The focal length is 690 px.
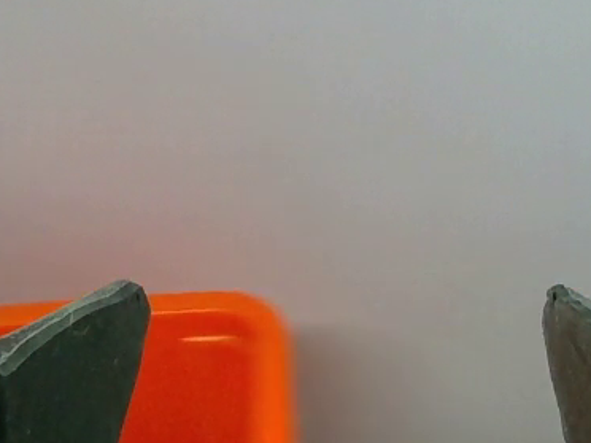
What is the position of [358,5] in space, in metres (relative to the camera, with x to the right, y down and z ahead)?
(0.039, -0.131, 0.414)

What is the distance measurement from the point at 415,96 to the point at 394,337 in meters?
0.211

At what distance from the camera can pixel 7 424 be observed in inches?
3.85

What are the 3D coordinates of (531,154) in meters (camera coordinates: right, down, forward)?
(0.165, -0.047, 0.464)

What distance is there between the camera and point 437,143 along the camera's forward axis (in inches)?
18.22

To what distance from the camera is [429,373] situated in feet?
1.899

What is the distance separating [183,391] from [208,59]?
0.209 m

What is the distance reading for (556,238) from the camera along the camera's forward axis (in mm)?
500

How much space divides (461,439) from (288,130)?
34.5cm

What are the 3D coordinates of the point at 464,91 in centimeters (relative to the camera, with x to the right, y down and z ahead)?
(11.2, -8.6, 44.1)

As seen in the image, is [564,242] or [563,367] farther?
[564,242]

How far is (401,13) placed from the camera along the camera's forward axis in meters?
0.416

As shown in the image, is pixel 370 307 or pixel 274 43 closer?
pixel 274 43

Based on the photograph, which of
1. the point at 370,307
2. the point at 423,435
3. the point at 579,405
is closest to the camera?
the point at 579,405

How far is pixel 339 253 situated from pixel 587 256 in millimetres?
191

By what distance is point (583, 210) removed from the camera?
48.5 cm

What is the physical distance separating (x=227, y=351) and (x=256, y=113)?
15.4cm

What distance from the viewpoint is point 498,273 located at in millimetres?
520

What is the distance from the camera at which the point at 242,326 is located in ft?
1.336

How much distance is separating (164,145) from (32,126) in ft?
0.278

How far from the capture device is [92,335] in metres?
0.126

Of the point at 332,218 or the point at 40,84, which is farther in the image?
the point at 332,218

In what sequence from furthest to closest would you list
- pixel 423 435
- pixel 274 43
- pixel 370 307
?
pixel 423 435 > pixel 370 307 > pixel 274 43
